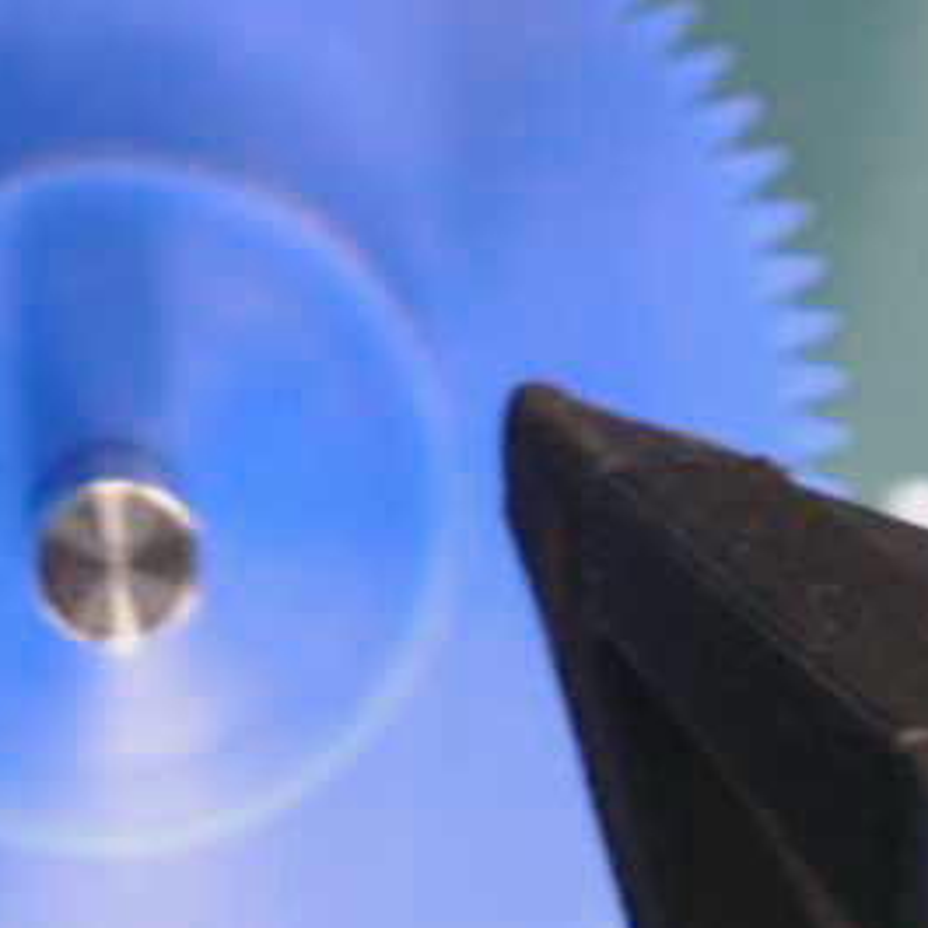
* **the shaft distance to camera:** 0.16 metres
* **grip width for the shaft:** 0.01 metres
